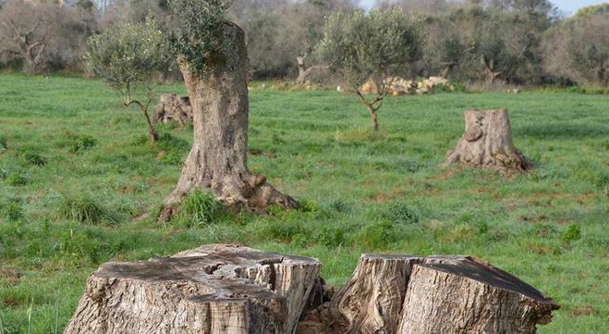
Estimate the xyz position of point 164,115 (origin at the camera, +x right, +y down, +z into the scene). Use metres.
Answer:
(-4.37, -1.62, 29.18)

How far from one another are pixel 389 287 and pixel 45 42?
67.8m

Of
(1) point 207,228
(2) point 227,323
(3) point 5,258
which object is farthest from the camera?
(1) point 207,228

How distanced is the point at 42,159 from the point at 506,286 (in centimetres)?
1837

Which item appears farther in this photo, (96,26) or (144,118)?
(96,26)

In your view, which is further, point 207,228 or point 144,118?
point 144,118

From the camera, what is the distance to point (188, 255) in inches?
187

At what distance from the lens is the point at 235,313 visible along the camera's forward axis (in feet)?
12.2

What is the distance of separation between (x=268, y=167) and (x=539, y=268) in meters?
10.1

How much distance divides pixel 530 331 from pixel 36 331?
5.40 m

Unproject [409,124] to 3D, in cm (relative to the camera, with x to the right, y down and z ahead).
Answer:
(356, -144, 3284)

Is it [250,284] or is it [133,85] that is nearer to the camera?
[250,284]

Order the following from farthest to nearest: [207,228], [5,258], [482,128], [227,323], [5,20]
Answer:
[5,20]
[482,128]
[207,228]
[5,258]
[227,323]

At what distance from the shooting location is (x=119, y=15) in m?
65.1

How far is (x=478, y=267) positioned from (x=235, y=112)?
11829 mm

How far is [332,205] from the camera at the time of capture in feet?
54.4

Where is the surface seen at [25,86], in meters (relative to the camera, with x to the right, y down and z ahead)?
(-14.40, -4.18, 47.74)

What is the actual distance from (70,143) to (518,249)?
13689mm

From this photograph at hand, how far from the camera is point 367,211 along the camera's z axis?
16.4 metres

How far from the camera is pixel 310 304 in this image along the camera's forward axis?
15.5 ft

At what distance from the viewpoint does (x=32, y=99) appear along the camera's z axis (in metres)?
39.0

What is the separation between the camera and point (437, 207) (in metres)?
17.4

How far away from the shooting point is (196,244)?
13.4m
